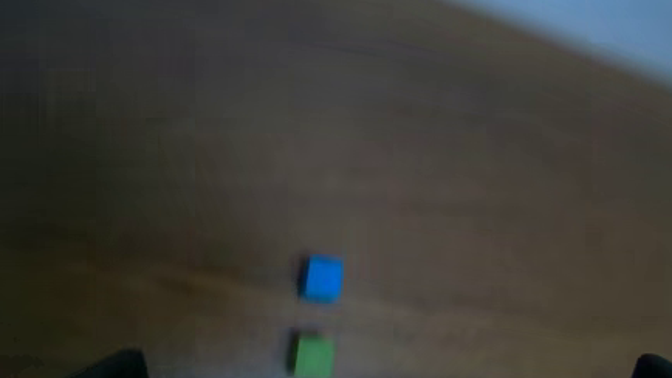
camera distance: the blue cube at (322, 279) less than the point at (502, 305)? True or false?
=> true
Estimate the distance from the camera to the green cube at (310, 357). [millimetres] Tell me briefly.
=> The depth is 375 mm.
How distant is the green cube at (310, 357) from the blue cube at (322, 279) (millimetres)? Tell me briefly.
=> ~60 mm
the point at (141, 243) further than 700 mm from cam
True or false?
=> false
